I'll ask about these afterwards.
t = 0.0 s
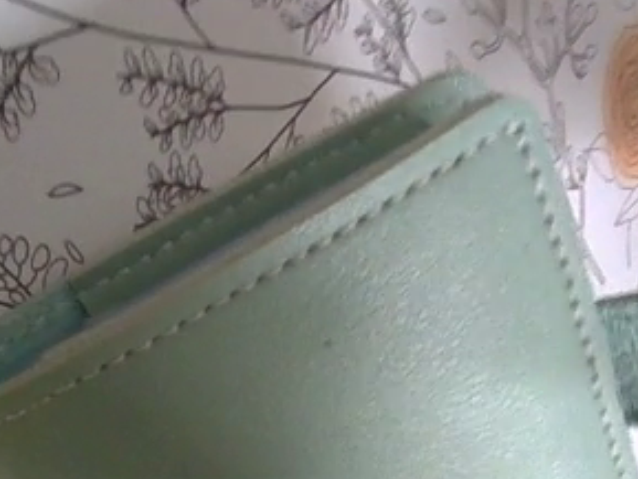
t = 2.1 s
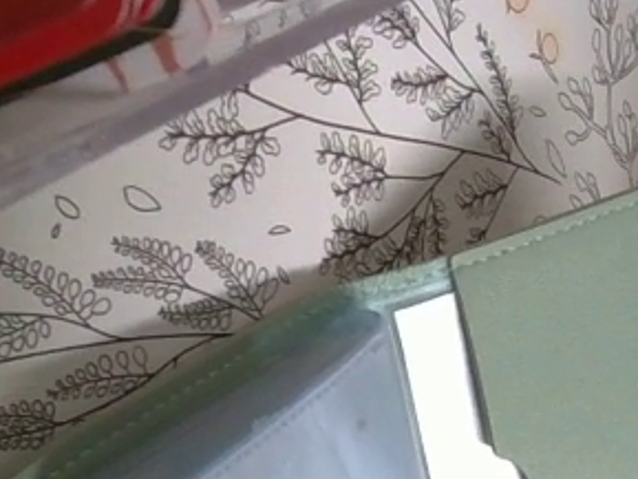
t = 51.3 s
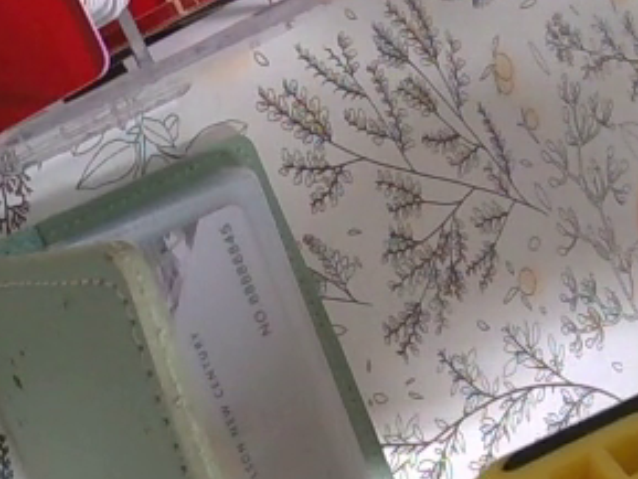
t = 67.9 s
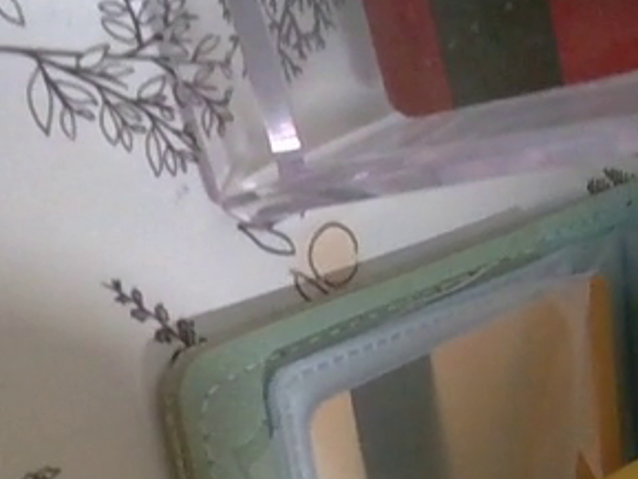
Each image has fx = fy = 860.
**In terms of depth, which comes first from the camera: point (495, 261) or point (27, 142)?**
Point (27, 142).

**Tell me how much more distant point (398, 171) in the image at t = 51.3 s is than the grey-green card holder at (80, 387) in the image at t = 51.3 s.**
12.9 centimetres.

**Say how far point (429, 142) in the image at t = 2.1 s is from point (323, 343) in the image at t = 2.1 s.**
5.7 centimetres.

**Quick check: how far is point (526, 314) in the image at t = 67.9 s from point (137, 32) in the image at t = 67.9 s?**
6.3 centimetres.

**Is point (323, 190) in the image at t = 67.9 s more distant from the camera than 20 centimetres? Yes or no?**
No.

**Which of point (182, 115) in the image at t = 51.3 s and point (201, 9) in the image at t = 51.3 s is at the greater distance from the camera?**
Point (182, 115) in the image at t = 51.3 s.

